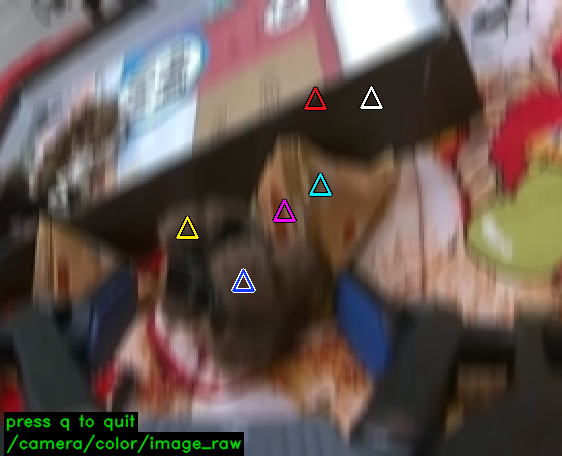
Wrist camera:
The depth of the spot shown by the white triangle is 168 millimeters.
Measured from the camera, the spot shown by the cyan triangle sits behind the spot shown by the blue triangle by 31 millimeters.
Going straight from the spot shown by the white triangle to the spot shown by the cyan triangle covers 35 millimeters.
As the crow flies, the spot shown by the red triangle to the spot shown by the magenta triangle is 39 millimeters.
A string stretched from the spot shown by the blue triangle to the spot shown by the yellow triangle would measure 29 millimeters.
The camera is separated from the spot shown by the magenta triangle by 158 millimeters.
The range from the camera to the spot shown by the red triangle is 167 millimeters.
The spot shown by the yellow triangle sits 150 millimeters from the camera.
